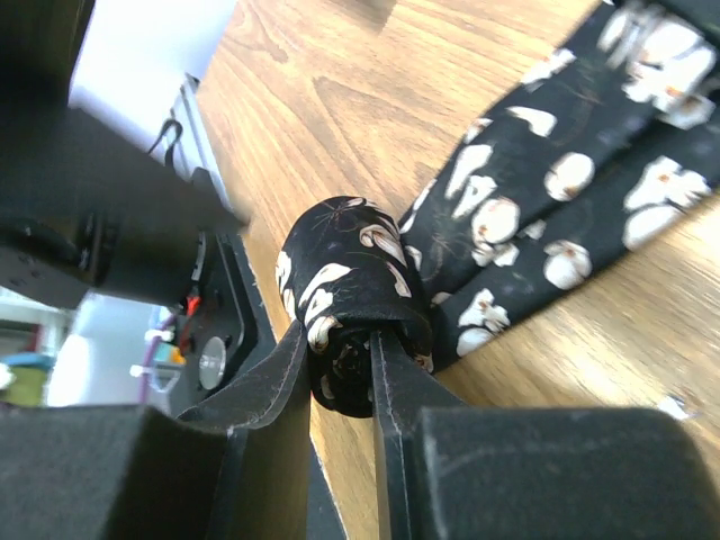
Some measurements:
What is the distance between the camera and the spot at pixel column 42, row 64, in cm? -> The camera is 13.6 cm from the spot at pixel column 42, row 64.
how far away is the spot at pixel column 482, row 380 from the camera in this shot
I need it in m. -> Roughly 0.131 m.
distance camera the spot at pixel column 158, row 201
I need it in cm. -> 13.0 cm.
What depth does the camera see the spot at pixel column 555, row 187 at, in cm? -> Roughly 11.7 cm from the viewpoint.
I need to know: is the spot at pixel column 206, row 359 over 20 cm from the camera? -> yes
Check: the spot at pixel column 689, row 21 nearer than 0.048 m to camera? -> no
